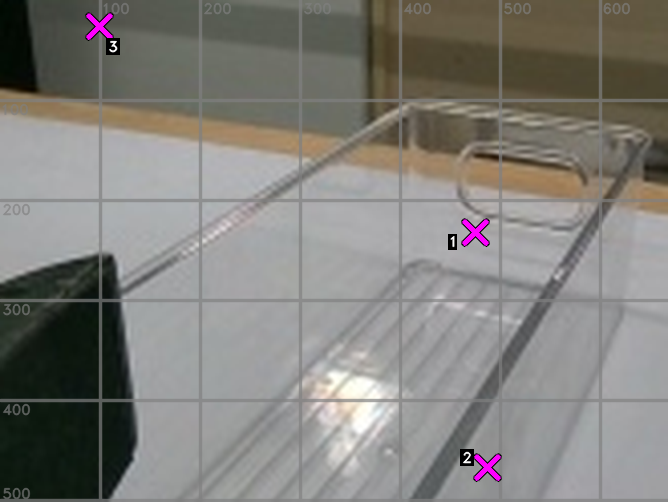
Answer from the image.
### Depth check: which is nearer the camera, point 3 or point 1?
Point 1.

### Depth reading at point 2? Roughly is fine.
Approximately 7 inches.

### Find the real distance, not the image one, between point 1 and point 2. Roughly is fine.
Approximately 7 inches.

